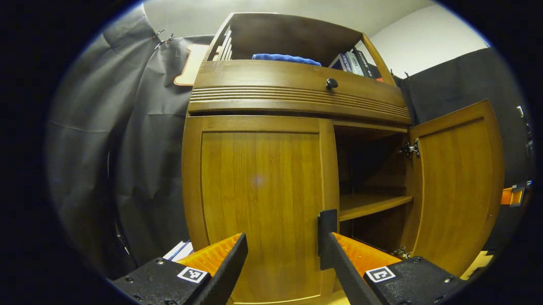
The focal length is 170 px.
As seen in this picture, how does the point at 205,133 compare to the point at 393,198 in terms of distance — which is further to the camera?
the point at 393,198

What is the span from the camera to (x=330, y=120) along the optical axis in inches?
11.56

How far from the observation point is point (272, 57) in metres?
0.34

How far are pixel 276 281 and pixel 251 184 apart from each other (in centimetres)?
22.4

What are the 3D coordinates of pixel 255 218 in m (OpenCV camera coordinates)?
(-0.027, 0.119, 0.242)

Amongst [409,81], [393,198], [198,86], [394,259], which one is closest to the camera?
[394,259]

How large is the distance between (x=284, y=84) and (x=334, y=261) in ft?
1.04

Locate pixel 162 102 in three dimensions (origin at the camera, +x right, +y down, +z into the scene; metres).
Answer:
(-0.475, -0.248, 0.565)

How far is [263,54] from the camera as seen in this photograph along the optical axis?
34.0 centimetres

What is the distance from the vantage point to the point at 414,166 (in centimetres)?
31.5

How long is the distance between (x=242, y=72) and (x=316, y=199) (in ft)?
1.00

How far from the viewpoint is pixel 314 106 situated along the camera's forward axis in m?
0.29

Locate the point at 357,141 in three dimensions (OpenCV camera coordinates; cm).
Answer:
(29.5, -4.4, 51.5)

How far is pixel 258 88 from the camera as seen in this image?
283mm

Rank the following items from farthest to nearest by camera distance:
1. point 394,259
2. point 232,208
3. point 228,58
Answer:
point 228,58
point 232,208
point 394,259

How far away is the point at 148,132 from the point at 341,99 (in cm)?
67.7

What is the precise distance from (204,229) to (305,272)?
0.688 ft

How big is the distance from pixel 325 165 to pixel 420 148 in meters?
0.30

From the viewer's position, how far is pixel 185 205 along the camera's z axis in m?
0.22

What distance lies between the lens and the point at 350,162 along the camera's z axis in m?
0.65

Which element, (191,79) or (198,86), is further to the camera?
(191,79)

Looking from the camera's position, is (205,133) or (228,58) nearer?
(205,133)

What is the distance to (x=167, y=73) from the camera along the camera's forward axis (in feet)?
1.90
